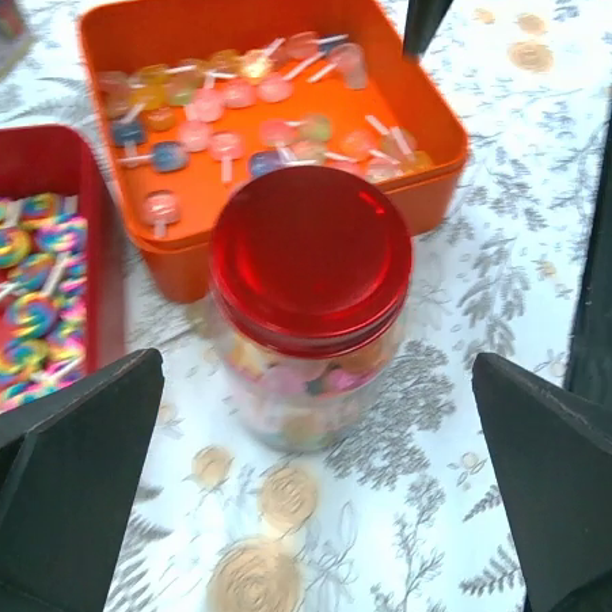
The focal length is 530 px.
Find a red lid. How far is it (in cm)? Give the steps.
Location: (310, 253)
Endpoints: (211, 261), (410, 261)
Size in the image = 410 - 211 = 199 px
Physical size ≈ 5.9 cm
Distance = focal length * physical size / size in the image = 530 * 5.9 / 199 = 15.7 cm
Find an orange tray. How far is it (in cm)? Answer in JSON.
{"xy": [171, 29], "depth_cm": 34.5}
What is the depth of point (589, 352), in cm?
29.5
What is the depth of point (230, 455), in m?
0.256
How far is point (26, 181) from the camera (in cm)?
29.7
